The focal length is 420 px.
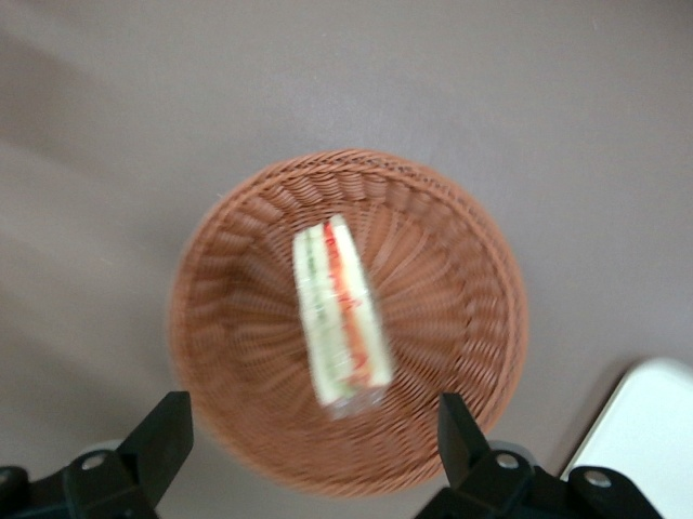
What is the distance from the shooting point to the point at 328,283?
0.31m

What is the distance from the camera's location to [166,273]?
0.39 meters

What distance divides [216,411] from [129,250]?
169 mm

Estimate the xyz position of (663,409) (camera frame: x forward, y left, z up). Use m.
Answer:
(0.404, -0.304, -0.140)

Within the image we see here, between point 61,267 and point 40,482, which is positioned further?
point 61,267

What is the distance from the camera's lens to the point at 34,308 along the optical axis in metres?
0.40

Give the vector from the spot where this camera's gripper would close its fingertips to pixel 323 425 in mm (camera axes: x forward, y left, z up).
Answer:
(232, 13, -99)

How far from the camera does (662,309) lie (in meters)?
0.39

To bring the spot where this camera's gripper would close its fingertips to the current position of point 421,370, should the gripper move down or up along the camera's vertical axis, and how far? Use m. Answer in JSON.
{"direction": "down", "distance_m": 0.045}

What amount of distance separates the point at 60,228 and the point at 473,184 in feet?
1.25

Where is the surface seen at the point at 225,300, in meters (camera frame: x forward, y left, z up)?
(0.378, 0.111, -0.031)

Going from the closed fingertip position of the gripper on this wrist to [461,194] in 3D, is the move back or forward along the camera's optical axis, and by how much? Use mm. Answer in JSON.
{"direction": "forward", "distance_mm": 160}

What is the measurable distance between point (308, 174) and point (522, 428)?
1.045 feet

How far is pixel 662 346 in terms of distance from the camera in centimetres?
39.9

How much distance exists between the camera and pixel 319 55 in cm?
36.5

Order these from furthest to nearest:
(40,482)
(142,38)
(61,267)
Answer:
(61,267), (142,38), (40,482)

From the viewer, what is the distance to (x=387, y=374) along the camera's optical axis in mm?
273

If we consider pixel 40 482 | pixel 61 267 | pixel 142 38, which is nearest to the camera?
pixel 40 482

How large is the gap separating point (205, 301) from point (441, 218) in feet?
0.70

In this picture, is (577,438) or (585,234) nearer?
(585,234)

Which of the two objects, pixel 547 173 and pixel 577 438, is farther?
pixel 577 438

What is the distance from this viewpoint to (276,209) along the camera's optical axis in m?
0.36

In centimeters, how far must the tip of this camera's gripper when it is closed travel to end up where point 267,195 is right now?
21.1

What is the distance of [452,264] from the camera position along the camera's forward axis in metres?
0.37

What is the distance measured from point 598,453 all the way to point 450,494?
1.373 ft

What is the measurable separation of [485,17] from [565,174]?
15.4 cm

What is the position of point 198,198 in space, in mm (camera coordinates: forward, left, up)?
(382, 138, 61)
